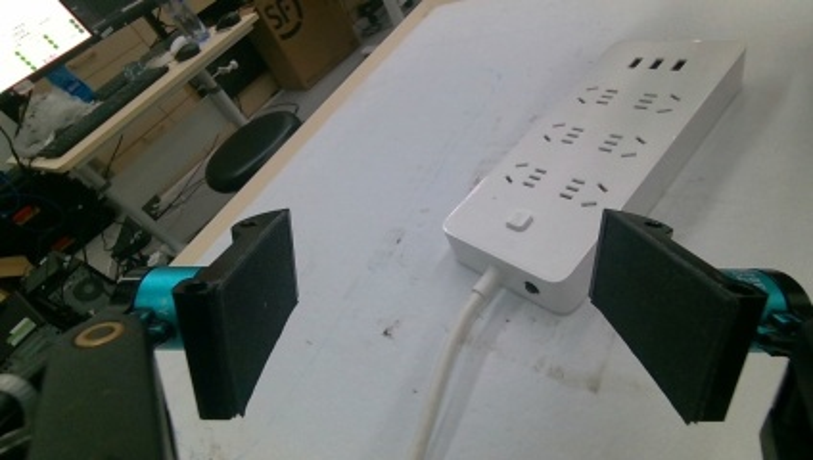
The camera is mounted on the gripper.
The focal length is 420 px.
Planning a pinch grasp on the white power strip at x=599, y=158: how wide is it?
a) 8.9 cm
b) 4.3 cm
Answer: a) 8.9 cm
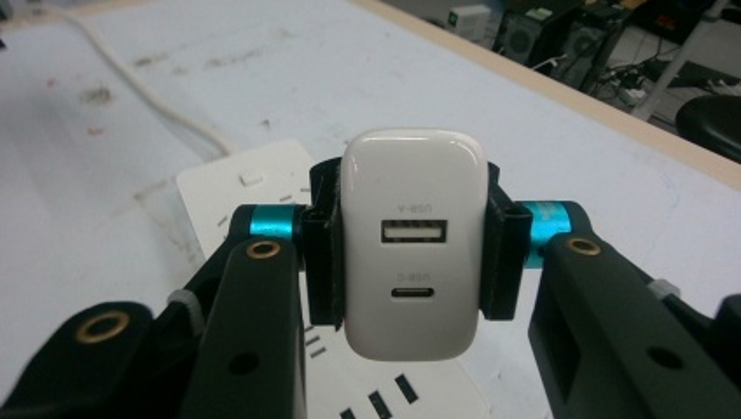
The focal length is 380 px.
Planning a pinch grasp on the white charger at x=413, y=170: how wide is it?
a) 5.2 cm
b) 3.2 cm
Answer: b) 3.2 cm
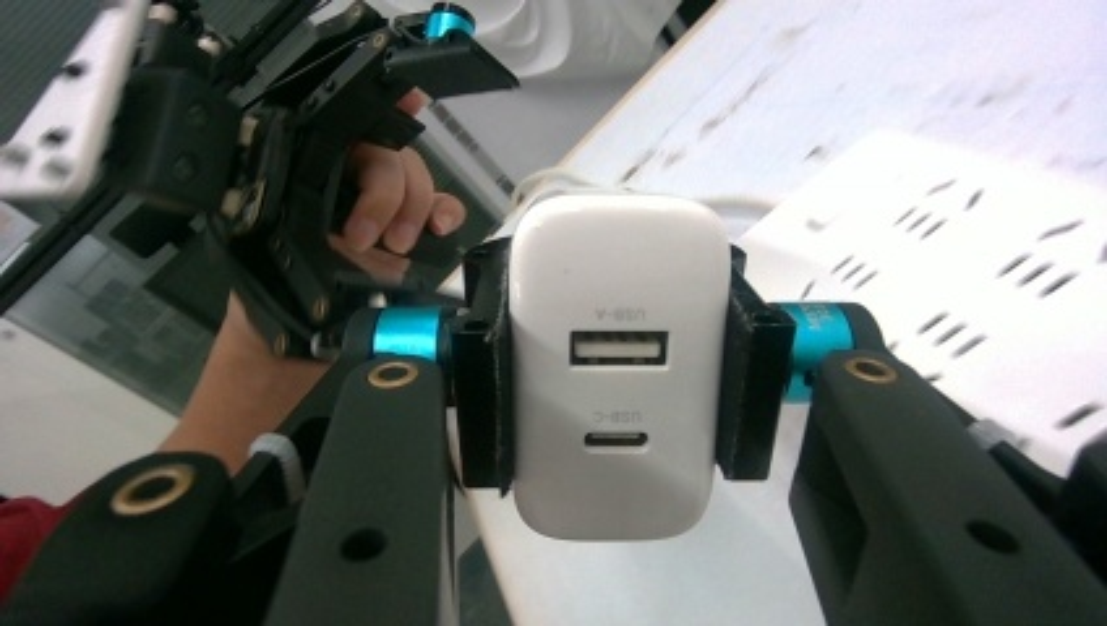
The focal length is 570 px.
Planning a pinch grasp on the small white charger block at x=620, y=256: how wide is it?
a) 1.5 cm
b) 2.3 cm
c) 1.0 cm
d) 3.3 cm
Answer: d) 3.3 cm
